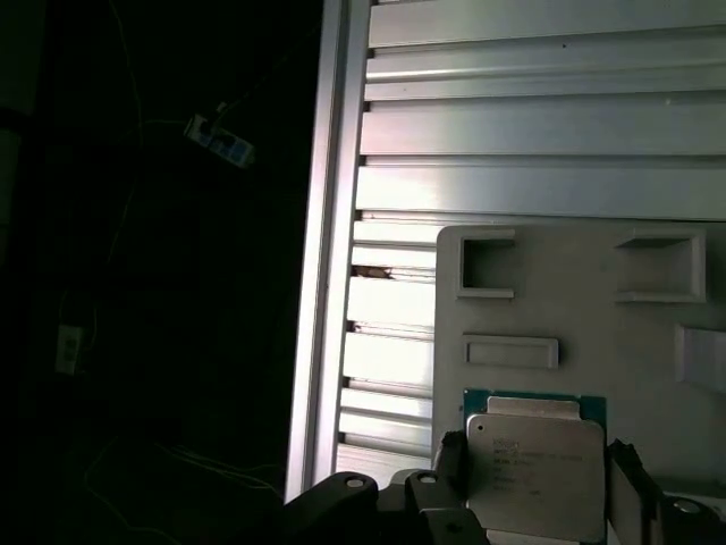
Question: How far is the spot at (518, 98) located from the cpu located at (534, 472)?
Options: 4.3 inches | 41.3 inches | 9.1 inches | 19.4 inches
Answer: 9.1 inches

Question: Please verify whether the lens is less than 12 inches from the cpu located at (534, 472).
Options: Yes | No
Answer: Yes

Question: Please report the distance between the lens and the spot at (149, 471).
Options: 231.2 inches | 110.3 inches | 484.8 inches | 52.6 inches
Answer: 52.6 inches

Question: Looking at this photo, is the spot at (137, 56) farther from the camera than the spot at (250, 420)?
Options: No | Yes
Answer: Yes

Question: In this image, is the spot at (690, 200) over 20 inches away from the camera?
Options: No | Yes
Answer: No

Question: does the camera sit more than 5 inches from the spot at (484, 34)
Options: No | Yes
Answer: Yes

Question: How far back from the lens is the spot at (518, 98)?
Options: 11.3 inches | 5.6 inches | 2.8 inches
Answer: 11.3 inches

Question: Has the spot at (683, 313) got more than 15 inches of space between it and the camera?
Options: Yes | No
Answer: No

